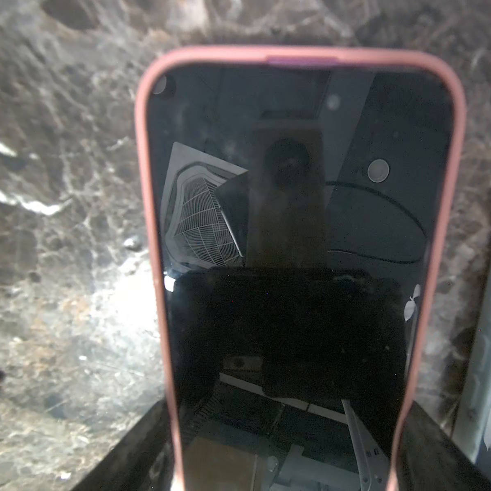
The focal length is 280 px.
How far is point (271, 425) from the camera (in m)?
0.08
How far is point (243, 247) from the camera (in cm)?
7.2
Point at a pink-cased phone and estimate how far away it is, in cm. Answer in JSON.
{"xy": [291, 57], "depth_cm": 6.4}
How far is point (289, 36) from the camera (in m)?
0.07
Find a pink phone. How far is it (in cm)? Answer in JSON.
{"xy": [286, 230], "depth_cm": 7.0}
